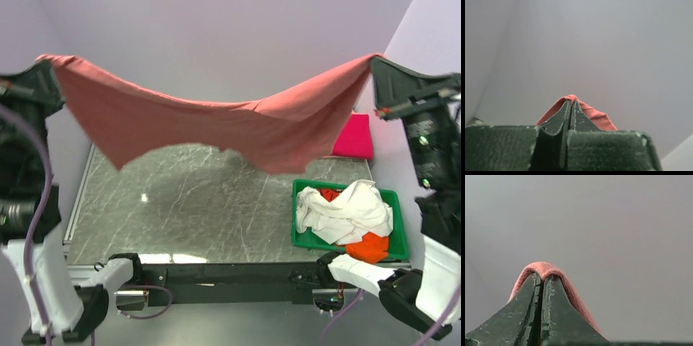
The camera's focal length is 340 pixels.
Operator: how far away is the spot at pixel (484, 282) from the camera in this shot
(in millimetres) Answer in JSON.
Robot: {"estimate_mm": 1124}
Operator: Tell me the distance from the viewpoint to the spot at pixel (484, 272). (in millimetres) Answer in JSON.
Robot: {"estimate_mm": 1099}
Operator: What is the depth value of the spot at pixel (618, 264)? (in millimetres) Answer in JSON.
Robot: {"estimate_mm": 844}
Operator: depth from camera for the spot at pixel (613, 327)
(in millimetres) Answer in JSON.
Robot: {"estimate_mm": 964}
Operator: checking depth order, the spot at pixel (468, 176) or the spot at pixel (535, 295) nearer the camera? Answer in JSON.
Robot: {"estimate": "spot at pixel (535, 295)"}
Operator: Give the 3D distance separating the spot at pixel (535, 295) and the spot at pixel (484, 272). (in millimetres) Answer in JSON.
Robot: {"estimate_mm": 1026}
